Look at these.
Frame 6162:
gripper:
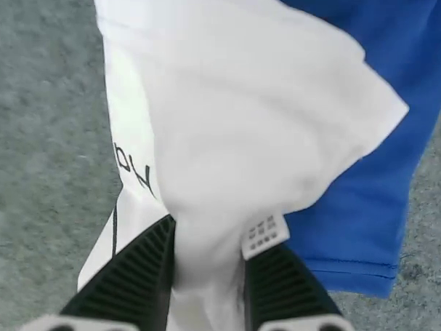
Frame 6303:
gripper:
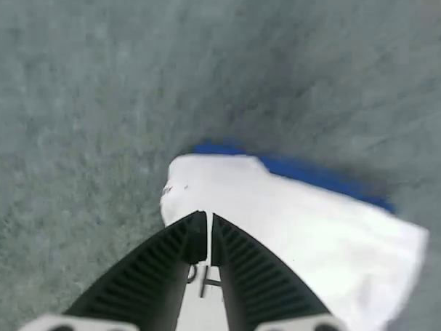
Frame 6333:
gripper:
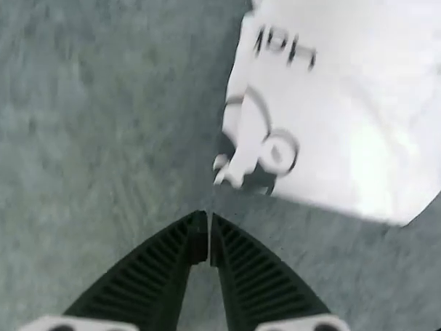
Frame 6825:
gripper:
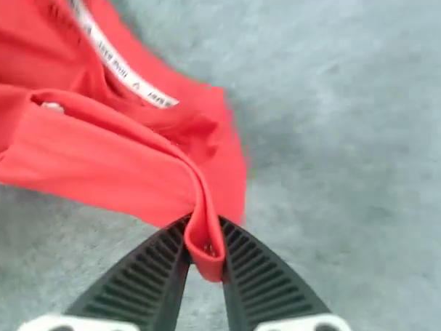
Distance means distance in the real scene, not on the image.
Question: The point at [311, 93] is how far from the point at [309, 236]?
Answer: 11.9 centimetres

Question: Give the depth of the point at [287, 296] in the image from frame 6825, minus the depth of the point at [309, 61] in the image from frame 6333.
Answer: -11.5 centimetres

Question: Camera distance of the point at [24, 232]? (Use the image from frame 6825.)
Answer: 24.4 centimetres

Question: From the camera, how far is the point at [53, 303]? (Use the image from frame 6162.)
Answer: 23.2 centimetres

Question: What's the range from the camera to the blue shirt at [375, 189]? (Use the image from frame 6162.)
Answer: 18.5 centimetres

